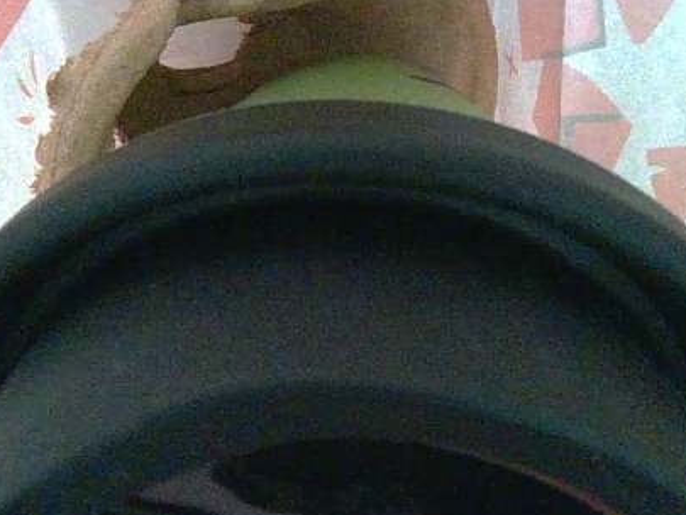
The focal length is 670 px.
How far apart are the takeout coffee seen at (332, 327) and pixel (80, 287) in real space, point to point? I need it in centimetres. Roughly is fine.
3
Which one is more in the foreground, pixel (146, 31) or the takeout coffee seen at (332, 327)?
takeout coffee seen at (332, 327)
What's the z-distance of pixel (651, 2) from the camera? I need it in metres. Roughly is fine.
0.16
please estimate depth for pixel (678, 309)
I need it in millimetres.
69
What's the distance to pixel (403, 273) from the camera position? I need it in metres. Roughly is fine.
0.06
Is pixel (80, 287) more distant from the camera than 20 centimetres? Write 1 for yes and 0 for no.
0
